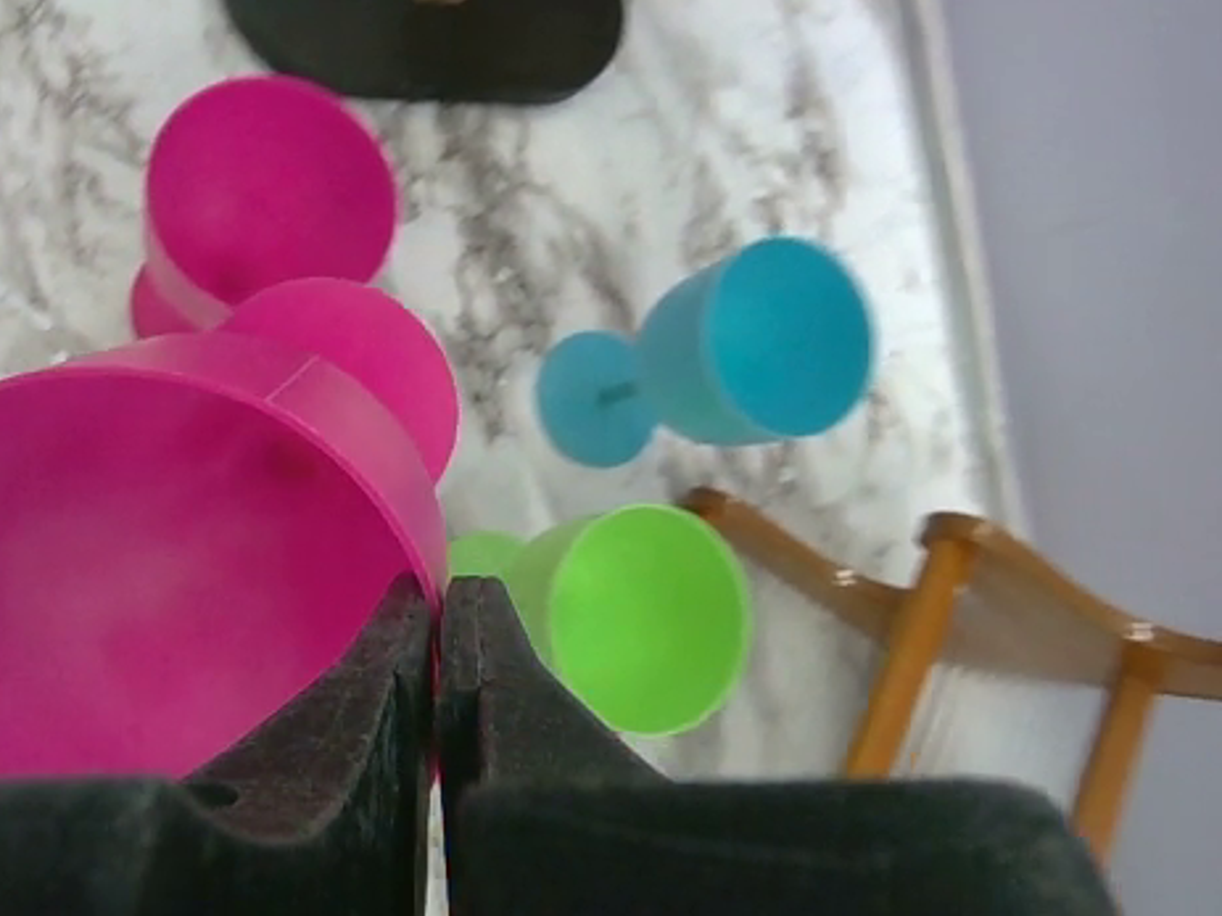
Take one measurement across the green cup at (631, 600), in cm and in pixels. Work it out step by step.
Real size ≈ 9.0 cm
Edge pixels: (557, 526), (727, 695)
Apparent size = √((727 - 557)² + (695 - 526)²) = 240 px
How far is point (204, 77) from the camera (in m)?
0.502
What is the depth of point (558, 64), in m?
0.557
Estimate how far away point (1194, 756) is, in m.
0.599
